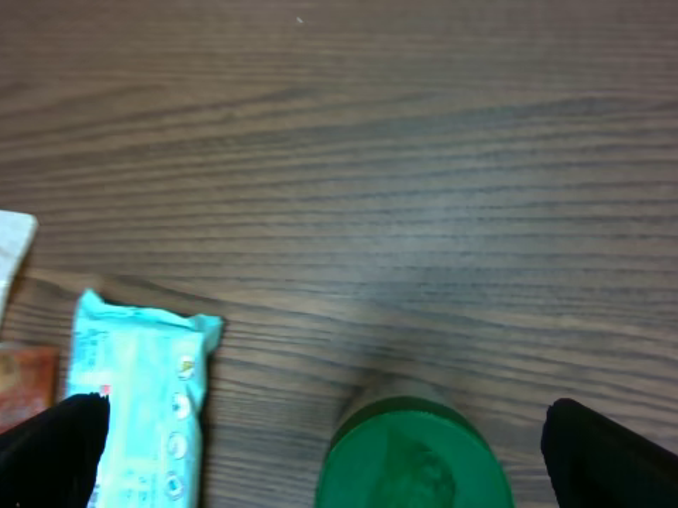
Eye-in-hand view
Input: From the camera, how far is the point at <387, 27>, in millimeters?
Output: It's 266 millimeters away.
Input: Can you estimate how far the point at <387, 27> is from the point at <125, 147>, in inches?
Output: Somewhere around 6.7 inches.
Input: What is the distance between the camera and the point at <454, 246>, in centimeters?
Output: It's 24.3 centimeters away.
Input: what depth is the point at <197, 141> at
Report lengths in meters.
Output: 0.267 meters, roughly.
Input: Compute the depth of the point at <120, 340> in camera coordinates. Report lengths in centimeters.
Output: The depth is 22.7 centimeters.
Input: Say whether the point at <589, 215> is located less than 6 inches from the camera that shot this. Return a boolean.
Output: False
